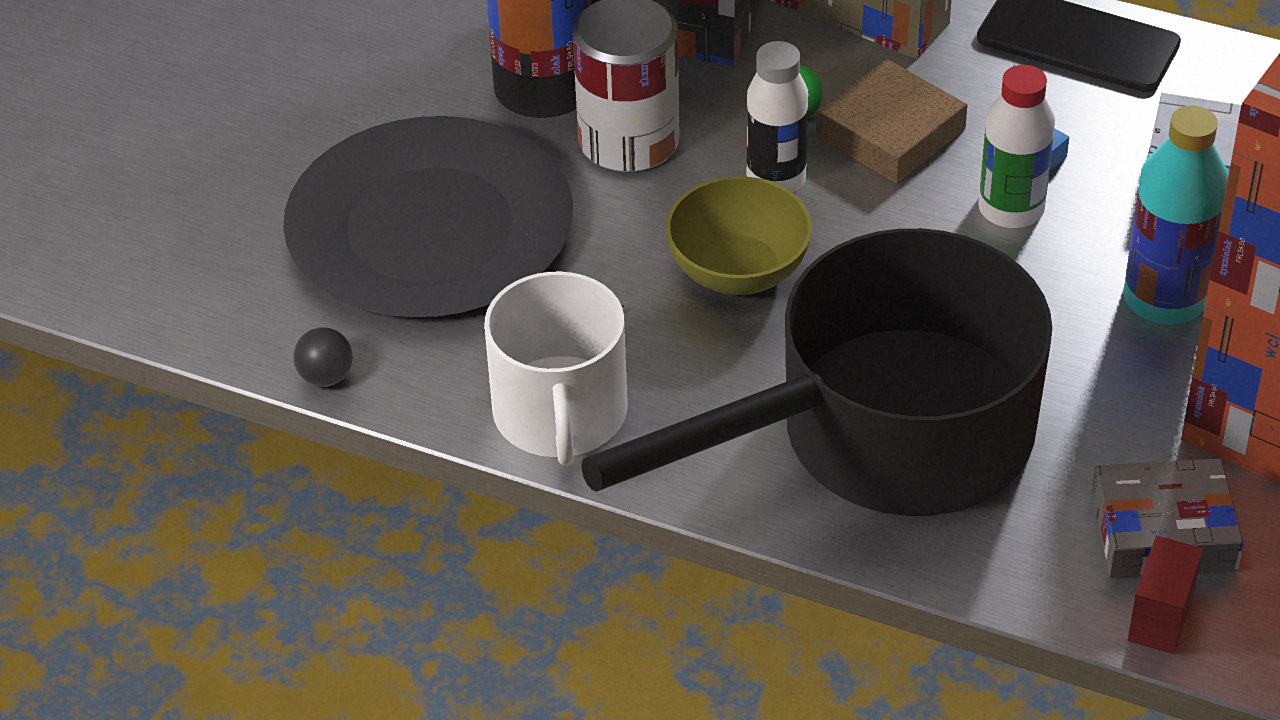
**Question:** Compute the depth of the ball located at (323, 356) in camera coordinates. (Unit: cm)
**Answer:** 183

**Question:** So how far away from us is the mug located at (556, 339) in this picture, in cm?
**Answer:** 186

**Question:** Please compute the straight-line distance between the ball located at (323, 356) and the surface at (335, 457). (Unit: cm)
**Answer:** 94

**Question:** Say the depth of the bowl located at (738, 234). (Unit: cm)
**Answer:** 194

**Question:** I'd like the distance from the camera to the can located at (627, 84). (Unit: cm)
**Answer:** 193

